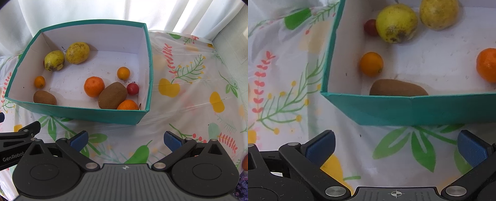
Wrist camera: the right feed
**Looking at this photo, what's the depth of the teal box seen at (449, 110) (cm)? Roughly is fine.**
18 cm.

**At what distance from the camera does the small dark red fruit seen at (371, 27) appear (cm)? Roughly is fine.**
30 cm.

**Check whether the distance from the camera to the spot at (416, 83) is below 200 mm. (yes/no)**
No.

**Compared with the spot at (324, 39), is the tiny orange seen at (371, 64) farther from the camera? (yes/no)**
No.

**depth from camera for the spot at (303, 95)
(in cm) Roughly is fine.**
30 cm.

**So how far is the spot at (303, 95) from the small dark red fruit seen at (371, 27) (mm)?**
147 mm.

